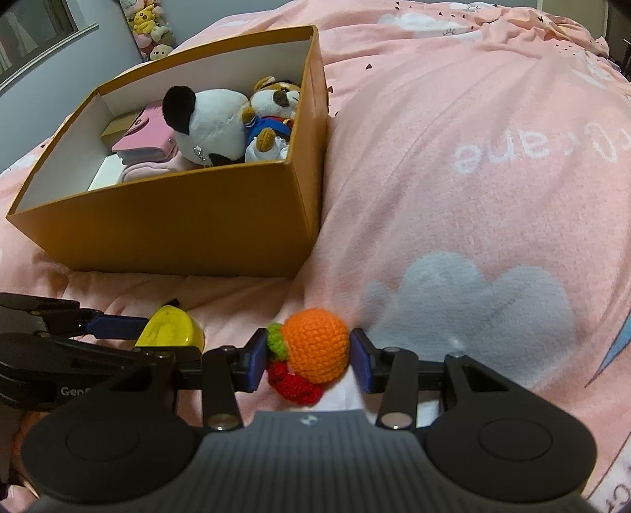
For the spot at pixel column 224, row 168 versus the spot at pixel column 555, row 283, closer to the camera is the spot at pixel column 555, row 283.
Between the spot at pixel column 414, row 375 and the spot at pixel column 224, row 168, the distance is 11 cm.
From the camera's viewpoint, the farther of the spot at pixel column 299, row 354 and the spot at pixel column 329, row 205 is the spot at pixel column 329, row 205.
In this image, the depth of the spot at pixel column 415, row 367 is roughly 8 cm.
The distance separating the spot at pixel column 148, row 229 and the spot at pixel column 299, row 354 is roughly 13 cm.
